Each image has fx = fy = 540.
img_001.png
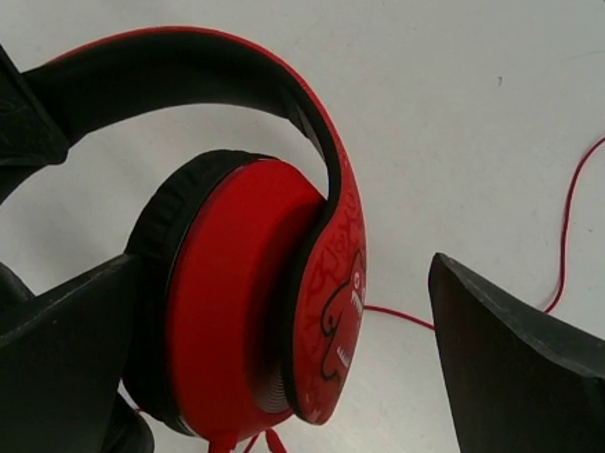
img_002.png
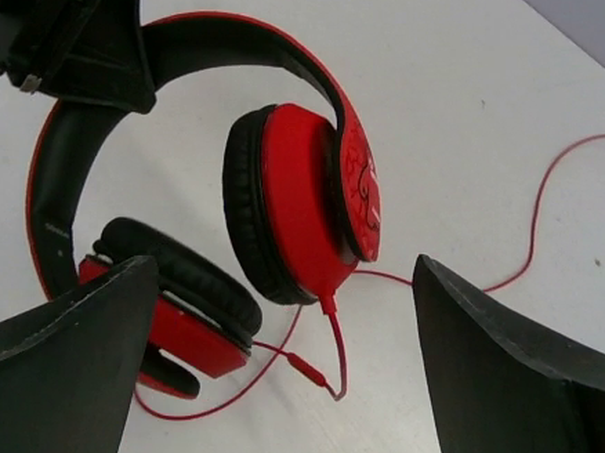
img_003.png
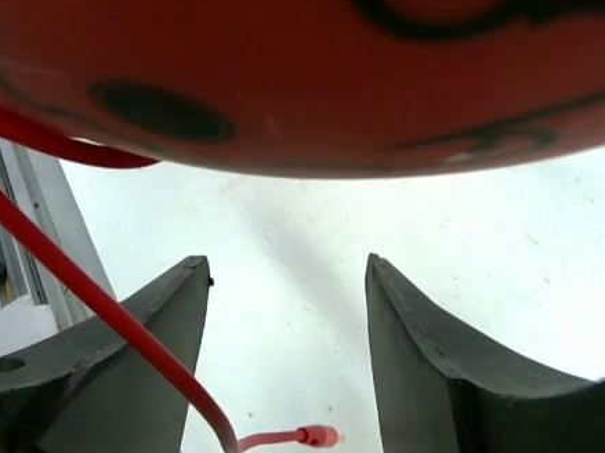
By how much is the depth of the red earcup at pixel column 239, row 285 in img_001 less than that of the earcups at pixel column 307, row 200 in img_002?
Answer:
7.9 centimeters
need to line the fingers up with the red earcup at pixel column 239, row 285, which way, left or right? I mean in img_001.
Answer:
left
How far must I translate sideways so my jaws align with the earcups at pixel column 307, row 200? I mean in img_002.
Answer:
right 0.6 centimeters
